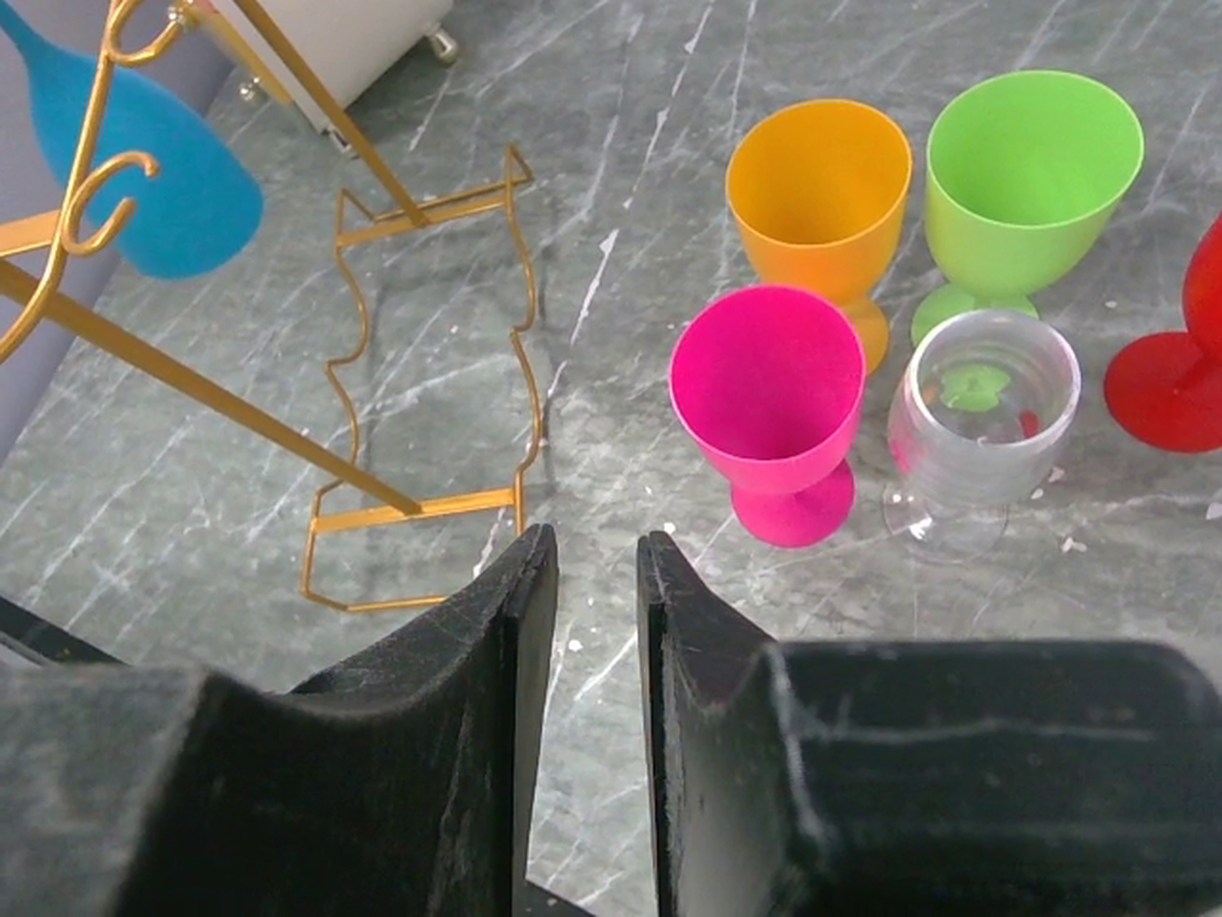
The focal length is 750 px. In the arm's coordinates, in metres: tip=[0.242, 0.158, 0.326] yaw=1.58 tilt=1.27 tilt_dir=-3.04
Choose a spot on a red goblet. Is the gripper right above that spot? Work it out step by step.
Red goblet: at (1165, 381)
Going straight down, the gripper lands at: (782, 674)
Gap right in the picture ≈ 0.228 m
Gap up in the picture ≈ 0.154 m
Picture right, in the arm's axes = (cos(yaw), sin(yaw)) = (cos(1.58), sin(1.58)) = (-0.009, 1.000)
Picture up, in the arm's axes = (-sin(yaw), cos(yaw)) = (-1.000, -0.009)
Move = gap right * picture right + gap up * picture up = 0.228 * (-0.009, 1.000) + 0.154 * (-1.000, -0.009) = (-0.156, 0.227) m
New position = tip + move = (0.242, 0.158) + (-0.156, 0.227) = (0.086, 0.385) m
Length of the move = sqrt((-0.156)^2 + 0.227^2) = 0.275 m
Lined up (within 0.02 m)? 0.275 >= 0.02, so no
